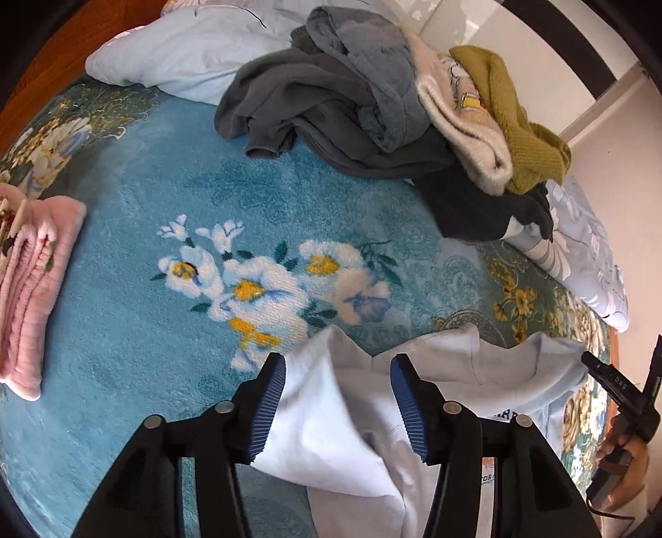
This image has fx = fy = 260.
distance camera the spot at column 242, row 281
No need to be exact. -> Looks like 22 centimeters.
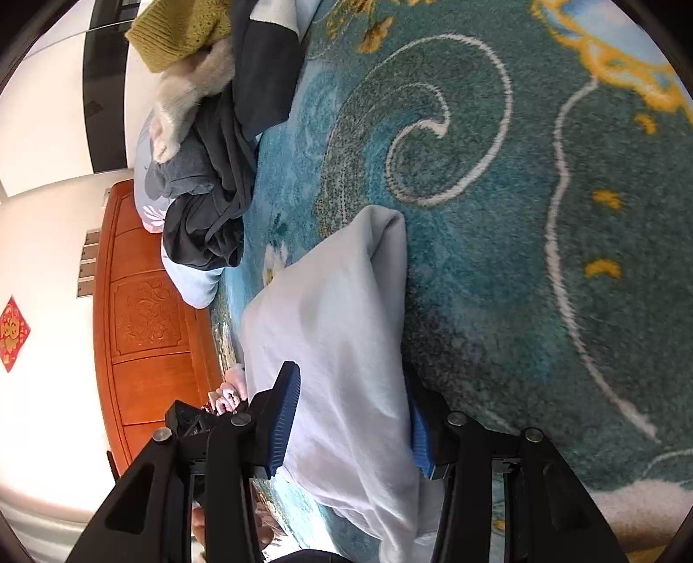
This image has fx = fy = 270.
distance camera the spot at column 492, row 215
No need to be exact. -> Looks like 8 centimeters.
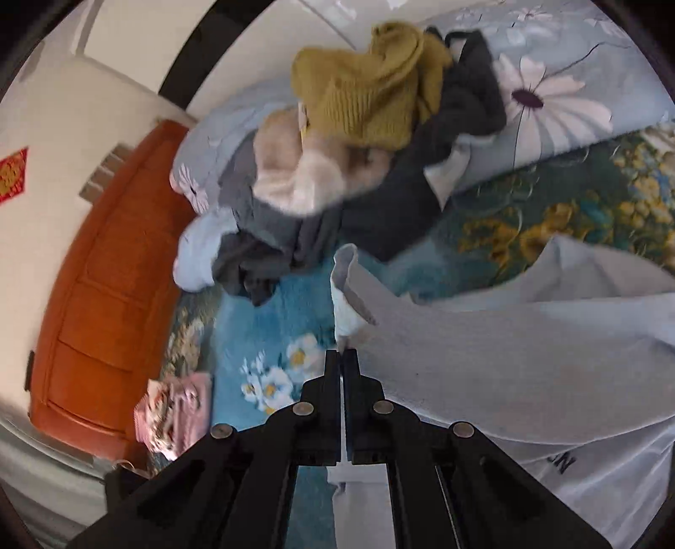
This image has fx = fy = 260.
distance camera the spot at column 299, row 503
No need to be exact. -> Looks like 24 centimeters.
